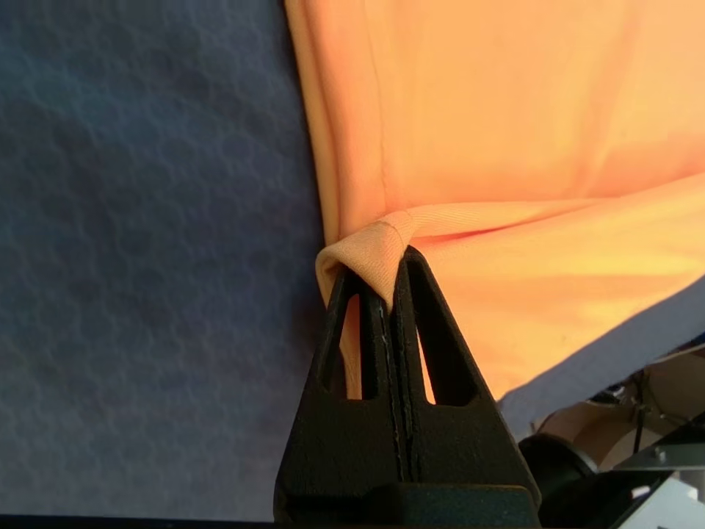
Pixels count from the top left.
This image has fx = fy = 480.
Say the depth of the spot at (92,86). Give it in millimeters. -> 92 mm
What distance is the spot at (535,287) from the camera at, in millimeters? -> 180 mm
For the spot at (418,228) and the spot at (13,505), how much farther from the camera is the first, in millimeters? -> 35 mm
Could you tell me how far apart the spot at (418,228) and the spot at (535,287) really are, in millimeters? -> 67 mm
